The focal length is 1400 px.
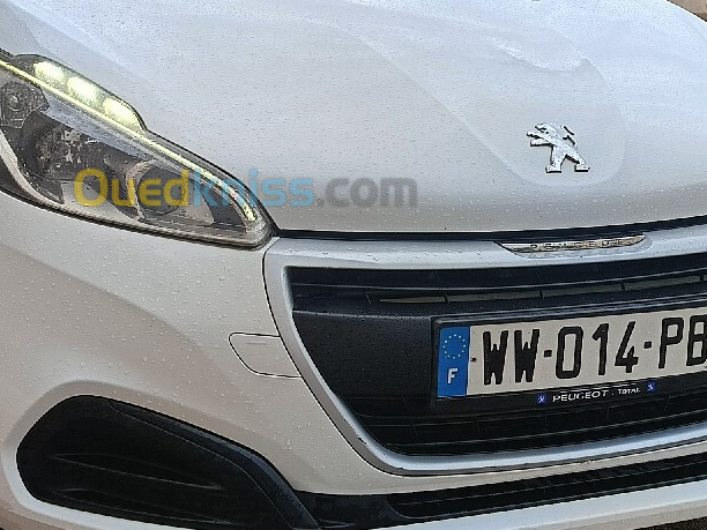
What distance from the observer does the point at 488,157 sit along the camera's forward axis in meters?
1.99

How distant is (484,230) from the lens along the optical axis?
1.94 m

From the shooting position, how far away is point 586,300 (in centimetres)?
197

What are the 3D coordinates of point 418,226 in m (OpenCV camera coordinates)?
(0.09, -0.05, 1.91)

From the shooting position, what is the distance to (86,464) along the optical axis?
1917 millimetres

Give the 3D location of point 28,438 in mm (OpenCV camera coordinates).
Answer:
(-451, 240, 1925)

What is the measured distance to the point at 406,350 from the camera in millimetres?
1870

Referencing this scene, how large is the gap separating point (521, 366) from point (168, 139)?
0.58m

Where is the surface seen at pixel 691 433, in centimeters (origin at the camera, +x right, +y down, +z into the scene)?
(49, 25, 212)

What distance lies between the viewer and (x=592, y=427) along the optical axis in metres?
2.05

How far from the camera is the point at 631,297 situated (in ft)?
6.57

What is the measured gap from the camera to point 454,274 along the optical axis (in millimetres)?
1912

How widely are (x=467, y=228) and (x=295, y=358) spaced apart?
0.99ft

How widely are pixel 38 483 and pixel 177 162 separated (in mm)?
489

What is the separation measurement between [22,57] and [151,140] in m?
0.30

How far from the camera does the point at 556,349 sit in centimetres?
196

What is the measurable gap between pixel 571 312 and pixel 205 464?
0.54 m

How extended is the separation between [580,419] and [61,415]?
732 millimetres
